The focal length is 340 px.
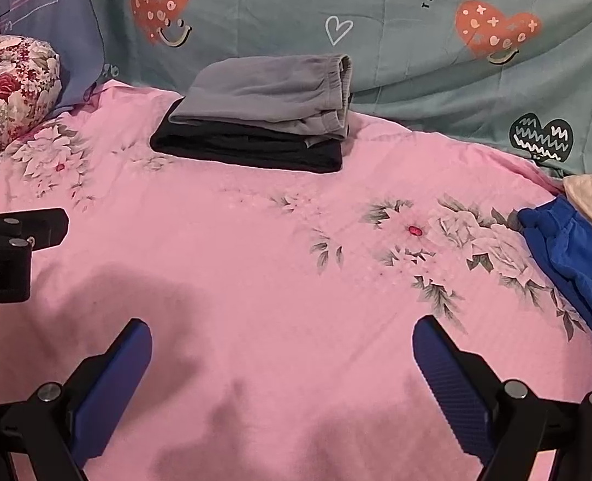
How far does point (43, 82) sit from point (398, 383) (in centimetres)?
71.3

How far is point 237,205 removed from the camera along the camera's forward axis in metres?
0.339

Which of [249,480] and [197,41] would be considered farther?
[197,41]

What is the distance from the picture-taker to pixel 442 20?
0.409 metres

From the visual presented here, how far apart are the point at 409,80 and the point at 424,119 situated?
0.239ft

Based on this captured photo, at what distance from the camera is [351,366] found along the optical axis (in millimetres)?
208

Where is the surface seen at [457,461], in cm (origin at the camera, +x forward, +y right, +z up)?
(14.9, 9.6, -13.0)

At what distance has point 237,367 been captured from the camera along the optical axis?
19.8 centimetres

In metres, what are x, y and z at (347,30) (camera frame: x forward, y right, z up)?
(0.453, 0.084, 0.330)

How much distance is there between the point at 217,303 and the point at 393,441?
155mm

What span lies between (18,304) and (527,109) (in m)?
0.757

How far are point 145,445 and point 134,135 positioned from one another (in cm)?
41.3

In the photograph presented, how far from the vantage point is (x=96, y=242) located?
0.895ft

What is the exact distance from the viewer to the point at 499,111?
478 mm

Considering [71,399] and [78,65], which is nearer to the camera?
[71,399]

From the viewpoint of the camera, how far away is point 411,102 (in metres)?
0.501

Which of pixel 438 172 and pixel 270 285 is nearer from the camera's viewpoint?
pixel 270 285

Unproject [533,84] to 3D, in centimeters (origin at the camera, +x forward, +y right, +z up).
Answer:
(43.4, 42.3, 26.8)

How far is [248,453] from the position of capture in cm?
15.2

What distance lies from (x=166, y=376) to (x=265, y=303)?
9.2 centimetres

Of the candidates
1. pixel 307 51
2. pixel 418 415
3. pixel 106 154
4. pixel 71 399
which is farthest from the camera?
pixel 307 51

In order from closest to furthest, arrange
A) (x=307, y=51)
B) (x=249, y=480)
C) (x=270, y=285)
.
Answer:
(x=249, y=480), (x=270, y=285), (x=307, y=51)

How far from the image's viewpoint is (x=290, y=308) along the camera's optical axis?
0.245 metres
